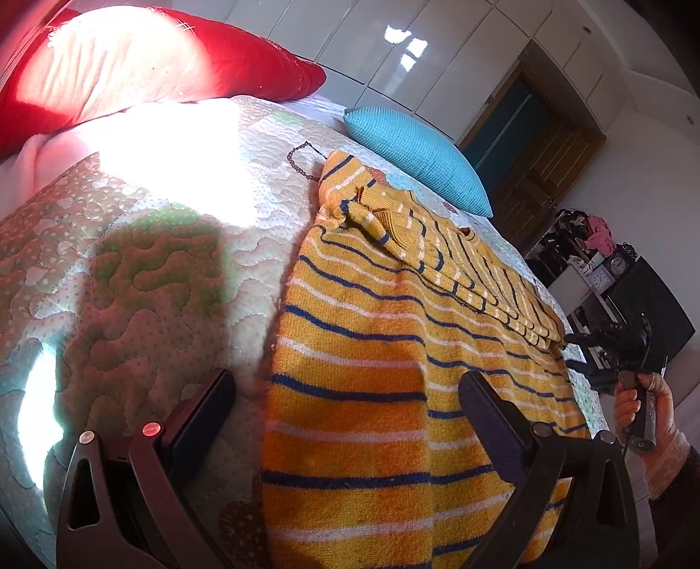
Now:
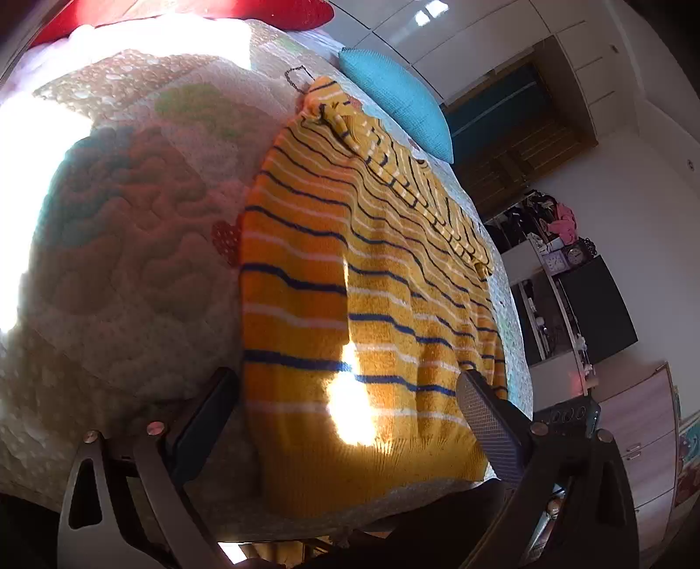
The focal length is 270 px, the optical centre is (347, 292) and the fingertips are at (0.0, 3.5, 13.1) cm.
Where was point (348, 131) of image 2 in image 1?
[387, 233]
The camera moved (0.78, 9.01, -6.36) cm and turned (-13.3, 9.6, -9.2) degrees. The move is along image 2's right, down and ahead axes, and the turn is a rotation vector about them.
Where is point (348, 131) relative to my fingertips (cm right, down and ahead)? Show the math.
In image 1: (387, 233)
Lens distortion: too large to triangulate
Depth ≈ 27.6 cm
Right of the camera ≈ 0.2 cm
Down from the camera ≈ -18.9 cm
Offset = (right, down, depth) − fingertips = (0.2, -18.9, 27.6) − (0.0, 3.5, 13.1) = (0.2, -22.4, 14.5) cm
Between the fingers? no
